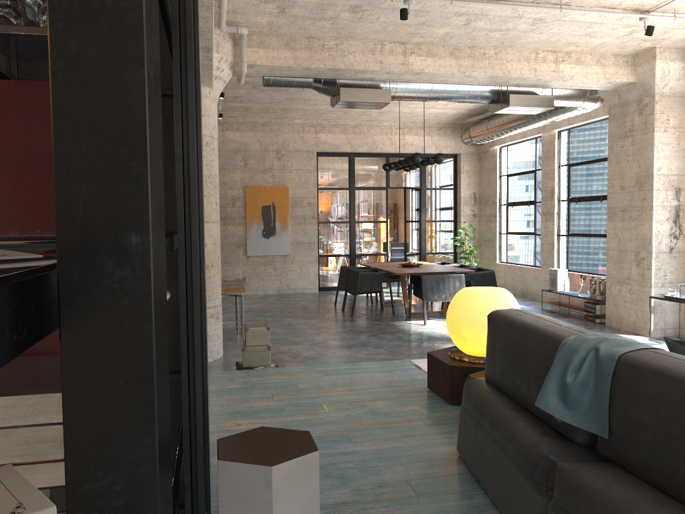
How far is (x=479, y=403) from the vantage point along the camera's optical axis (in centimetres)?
244

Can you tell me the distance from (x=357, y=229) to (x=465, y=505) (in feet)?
37.5

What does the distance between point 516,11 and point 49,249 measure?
6.35 m

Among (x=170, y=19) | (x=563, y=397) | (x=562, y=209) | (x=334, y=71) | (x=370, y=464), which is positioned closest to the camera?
(x=170, y=19)

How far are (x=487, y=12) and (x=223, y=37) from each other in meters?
2.79

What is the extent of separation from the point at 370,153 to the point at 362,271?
408 cm

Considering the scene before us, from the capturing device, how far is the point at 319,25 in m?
6.41

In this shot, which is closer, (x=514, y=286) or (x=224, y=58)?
(x=224, y=58)

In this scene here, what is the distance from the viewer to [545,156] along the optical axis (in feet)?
36.4

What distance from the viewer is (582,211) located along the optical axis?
10117 mm

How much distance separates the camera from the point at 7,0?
4.16 ft

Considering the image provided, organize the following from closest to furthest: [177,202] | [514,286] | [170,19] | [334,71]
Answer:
[177,202] < [170,19] < [334,71] < [514,286]

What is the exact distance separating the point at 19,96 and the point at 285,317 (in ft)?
27.8

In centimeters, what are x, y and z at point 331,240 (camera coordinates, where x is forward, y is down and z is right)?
(1343, -37, -25)

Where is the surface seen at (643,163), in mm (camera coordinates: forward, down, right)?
(7784, -1224, 3945)

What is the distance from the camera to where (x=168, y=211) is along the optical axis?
84.2 inches

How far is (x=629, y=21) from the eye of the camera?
6381 mm

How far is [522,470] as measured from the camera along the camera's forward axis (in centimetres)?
196

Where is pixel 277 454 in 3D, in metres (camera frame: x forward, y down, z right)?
(1.86, 0.62, -0.20)

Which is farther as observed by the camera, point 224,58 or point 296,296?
point 296,296

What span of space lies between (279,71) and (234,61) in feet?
1.95

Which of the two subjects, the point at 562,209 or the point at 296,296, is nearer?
the point at 562,209

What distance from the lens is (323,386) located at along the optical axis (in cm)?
390
